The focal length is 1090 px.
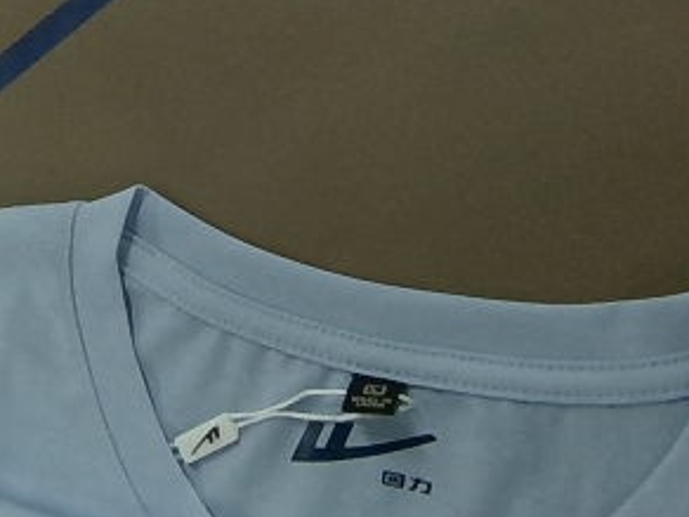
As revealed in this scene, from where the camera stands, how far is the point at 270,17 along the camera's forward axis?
1.028 ft

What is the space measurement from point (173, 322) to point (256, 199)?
0.04 metres

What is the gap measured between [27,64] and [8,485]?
5.09 inches

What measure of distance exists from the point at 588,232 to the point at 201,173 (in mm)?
109

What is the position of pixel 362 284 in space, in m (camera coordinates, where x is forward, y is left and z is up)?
(0.303, -0.005, -0.007)

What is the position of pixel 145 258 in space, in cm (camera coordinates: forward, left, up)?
(32.0, 5.9, 0.0)

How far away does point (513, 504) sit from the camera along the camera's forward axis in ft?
0.97

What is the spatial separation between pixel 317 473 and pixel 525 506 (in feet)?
0.18

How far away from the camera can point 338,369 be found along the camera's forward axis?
0.31 meters

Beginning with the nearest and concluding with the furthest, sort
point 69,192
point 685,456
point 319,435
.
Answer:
point 685,456
point 319,435
point 69,192

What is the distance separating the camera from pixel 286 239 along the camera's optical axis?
1.022 ft

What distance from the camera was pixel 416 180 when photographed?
0.30 metres

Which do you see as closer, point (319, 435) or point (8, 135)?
point (319, 435)

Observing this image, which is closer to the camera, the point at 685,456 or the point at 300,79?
the point at 685,456

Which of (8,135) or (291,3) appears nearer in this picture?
(291,3)

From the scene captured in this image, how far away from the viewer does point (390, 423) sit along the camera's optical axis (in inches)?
11.89

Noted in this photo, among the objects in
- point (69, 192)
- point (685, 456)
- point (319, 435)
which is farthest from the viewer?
point (69, 192)

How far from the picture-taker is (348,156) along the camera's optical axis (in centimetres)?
30.7

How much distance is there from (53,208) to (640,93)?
17.2 centimetres

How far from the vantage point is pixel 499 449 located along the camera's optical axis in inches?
11.69

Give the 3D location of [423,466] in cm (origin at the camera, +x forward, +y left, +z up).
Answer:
(30.1, -2.0, -5.5)

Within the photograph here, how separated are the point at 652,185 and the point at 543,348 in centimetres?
5.0

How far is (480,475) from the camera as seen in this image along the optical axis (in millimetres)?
298
